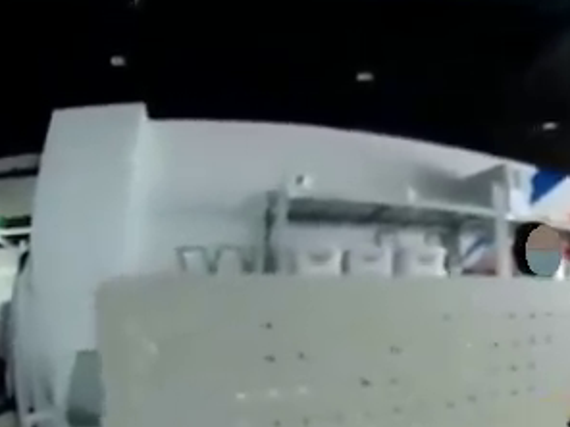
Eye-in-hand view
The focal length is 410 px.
Which of the spot at (455, 410) and the spot at (126, 100) is at the greater distance from the camera? -> spot at (126, 100)
Tell me the distance between the camera and the spot at (249, 174). (Unit: m) Digits only. -> 2.95
how far apart the spot at (126, 100) and the spot at (249, 174)
(Unit: m) Digits only. -> 1.08
How far is the spot at (118, 118) from the spot at (141, 243) (m)? Digits only. -> 0.88
Can you tell if the spot at (174, 251) is more than 2 m away from the camera? -> Yep
